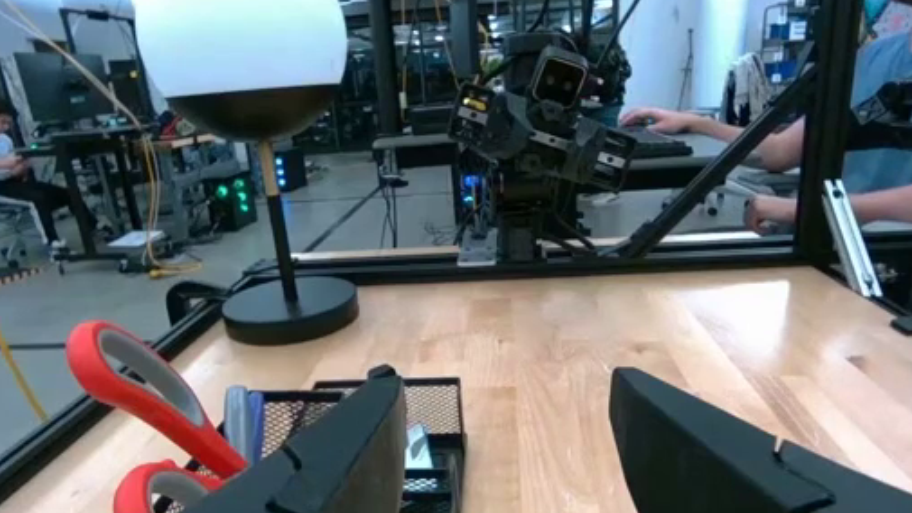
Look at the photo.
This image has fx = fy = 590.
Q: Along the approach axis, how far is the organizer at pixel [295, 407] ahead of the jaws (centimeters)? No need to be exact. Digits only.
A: 16
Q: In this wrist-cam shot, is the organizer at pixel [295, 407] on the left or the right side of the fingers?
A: left
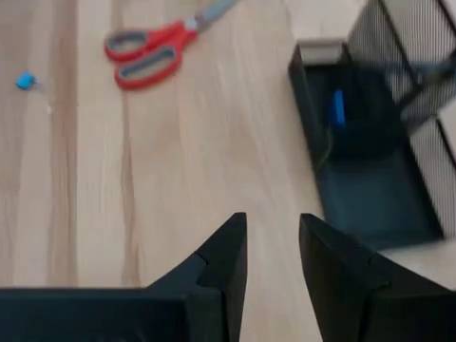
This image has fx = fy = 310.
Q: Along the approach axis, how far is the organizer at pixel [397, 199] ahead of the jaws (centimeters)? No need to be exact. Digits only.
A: 16
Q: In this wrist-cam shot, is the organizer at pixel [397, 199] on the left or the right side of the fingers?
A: right
